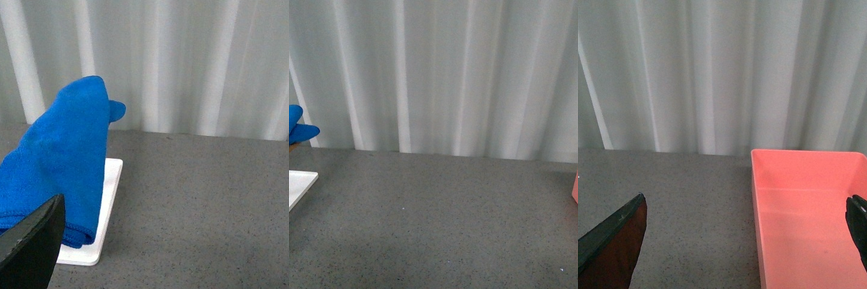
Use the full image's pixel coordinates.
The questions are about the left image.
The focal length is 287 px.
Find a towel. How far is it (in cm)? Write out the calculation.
Location: (57, 164)
Opposite edges: (15, 148), (104, 168)
Size in the image = √((104 − 15)² + (168 − 148)²) = 91 px
True size ≈ 11.0 cm
Depth = focal length × true size ÷ size in the image = 287 × 11.0 ÷ 91 = 34.7 cm
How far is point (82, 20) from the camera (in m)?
0.572
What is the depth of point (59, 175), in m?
0.326
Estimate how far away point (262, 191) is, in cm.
53.0
